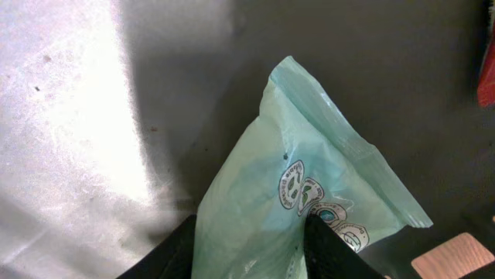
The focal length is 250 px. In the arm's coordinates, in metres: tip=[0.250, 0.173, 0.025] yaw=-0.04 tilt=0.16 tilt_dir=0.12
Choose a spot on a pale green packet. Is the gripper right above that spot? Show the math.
Pale green packet: at (303, 167)
Spot straight below the gripper: (246, 228)
Error right in the image ≈ 0.017 m
Error up in the image ≈ 0.031 m
Image right, in the arm's axes = (cos(yaw), sin(yaw)) = (cos(-0.04), sin(-0.04)) = (0.999, -0.040)
Image up, in the arm's axes = (-sin(yaw), cos(yaw)) = (0.040, 0.999)
Move = error right · image right + error up · image up = 0.017 · (0.999, -0.040) + 0.031 · (0.040, 0.999) = (0.018, 0.030) m
New position = tip + move = (0.250, 0.173) + (0.018, 0.030) = (0.268, 0.203) m
Distance to move = √(0.018² + 0.030²) = 0.035 m
Lined up (within 0.02 m)? 0.035 ≥ 0.02, so no
